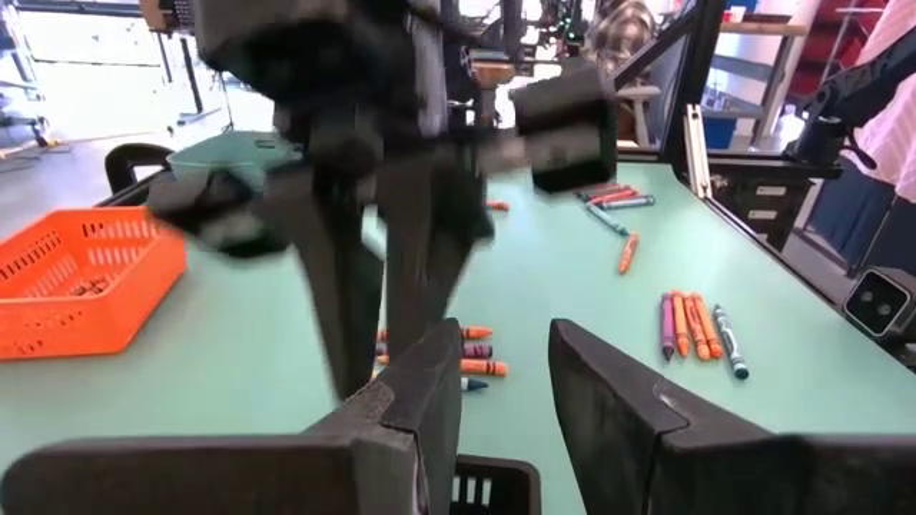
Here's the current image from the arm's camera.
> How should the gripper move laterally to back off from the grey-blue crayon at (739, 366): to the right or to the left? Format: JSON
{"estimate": "left"}
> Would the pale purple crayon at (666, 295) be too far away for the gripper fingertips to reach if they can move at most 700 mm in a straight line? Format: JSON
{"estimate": false}
